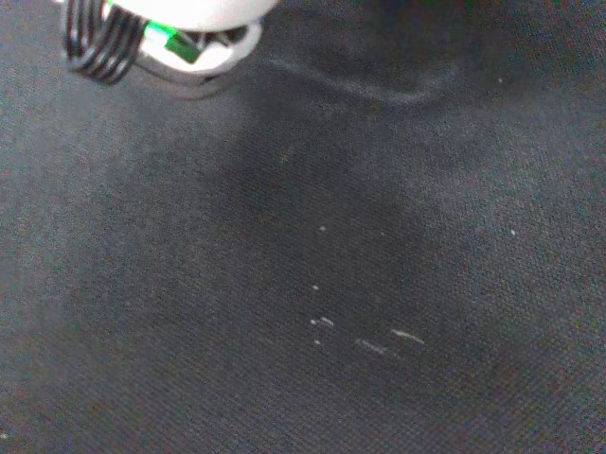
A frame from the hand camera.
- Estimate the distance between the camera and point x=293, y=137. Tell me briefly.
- 5 inches.
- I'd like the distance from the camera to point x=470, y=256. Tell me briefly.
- About 4 inches from the camera.
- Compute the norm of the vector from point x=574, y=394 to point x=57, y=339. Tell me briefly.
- Somewhere around 4 inches.
